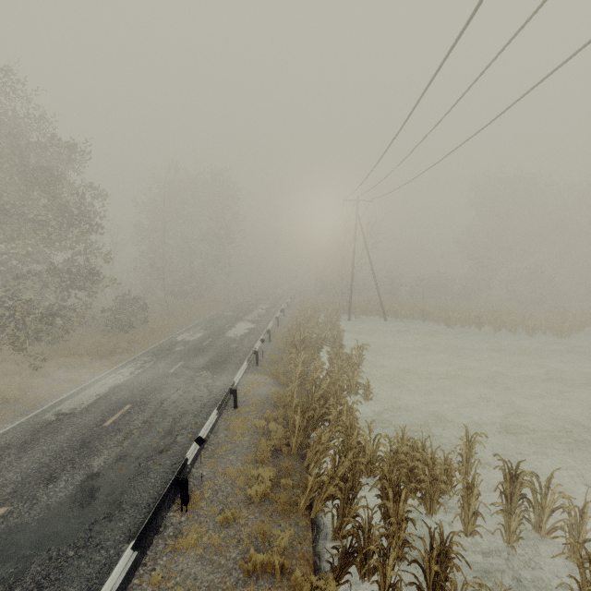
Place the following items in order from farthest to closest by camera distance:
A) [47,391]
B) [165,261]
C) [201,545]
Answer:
1. [165,261]
2. [47,391]
3. [201,545]

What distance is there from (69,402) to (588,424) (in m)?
21.6

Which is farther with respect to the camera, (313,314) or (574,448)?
(313,314)

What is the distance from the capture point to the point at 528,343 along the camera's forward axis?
22500 mm

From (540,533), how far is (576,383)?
1307 centimetres

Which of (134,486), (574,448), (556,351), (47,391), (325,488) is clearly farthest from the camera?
(556,351)

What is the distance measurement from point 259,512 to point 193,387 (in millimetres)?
7724

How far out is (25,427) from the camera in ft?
35.4

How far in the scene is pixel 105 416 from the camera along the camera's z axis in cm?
1127

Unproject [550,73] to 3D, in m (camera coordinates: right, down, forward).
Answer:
(5.92, -5.15, 6.85)

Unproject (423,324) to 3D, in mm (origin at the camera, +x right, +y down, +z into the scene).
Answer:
(12558, 2856, 29016)

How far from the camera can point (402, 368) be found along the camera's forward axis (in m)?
18.3

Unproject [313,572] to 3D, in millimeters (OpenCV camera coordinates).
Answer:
(372, 5707, 6098)

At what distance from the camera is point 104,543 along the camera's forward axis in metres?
6.32

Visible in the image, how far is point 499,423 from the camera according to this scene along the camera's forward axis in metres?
12.2

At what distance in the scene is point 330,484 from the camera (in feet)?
23.9

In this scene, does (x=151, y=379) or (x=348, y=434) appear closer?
(x=348, y=434)

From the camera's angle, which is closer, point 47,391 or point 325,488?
point 325,488

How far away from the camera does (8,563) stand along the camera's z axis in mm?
5844

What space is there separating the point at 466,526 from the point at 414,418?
5.79m
